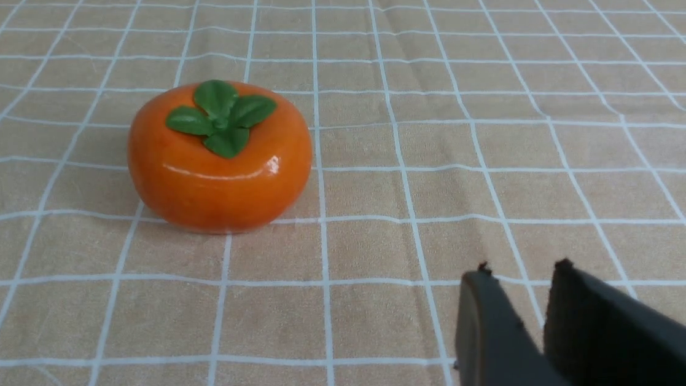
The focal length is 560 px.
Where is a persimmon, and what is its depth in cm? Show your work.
Pixel: (220, 144)
Opposite edges: (128, 156), (311, 156)
Apparent size = 311 - 128 = 183 px
Real size ≈ 8.7 cm
Distance = focal length · real size / apparent size = 560 · 8.7 / 183 = 26.6 cm
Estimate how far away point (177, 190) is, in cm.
25.0
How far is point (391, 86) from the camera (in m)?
0.388
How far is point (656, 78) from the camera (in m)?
0.397
